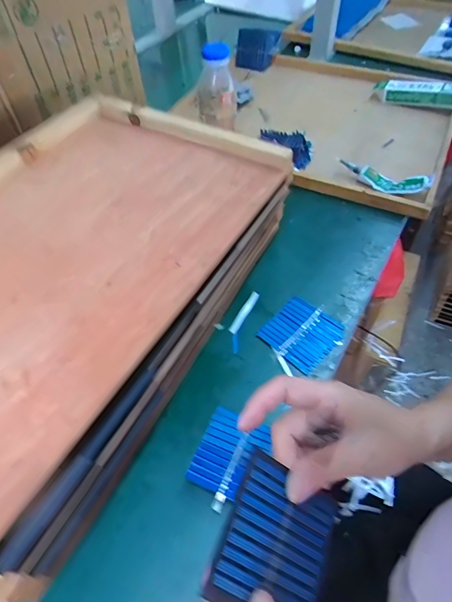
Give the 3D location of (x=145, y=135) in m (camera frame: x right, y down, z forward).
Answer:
(-0.101, -0.209, 0.480)

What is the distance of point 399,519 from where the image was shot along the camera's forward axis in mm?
397

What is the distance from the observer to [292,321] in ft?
1.436

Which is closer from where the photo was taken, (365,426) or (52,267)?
(365,426)

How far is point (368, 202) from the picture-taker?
557mm

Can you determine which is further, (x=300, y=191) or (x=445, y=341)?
(x=445, y=341)

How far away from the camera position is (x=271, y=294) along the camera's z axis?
1.508ft

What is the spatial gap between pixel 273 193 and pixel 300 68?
1.764 feet

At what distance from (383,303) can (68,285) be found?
877mm

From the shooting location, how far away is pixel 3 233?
382mm

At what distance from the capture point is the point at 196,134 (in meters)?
0.468

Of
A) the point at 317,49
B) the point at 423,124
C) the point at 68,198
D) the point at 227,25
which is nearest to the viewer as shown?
the point at 68,198

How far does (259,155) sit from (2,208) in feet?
0.959

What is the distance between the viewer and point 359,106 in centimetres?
71.0

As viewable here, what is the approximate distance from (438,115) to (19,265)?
74.5 centimetres

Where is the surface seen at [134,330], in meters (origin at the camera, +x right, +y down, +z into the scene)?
(-0.075, 0.024, 0.308)

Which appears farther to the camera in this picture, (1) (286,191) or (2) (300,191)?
(2) (300,191)

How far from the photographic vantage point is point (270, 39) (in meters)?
0.799

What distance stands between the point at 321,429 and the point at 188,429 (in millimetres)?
168

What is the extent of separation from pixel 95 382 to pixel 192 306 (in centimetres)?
11.2

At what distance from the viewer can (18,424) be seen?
262mm

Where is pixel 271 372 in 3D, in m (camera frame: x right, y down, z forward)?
(0.048, 0.076, 0.400)

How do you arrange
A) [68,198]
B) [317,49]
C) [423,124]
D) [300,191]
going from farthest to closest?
[317,49] > [423,124] > [300,191] > [68,198]
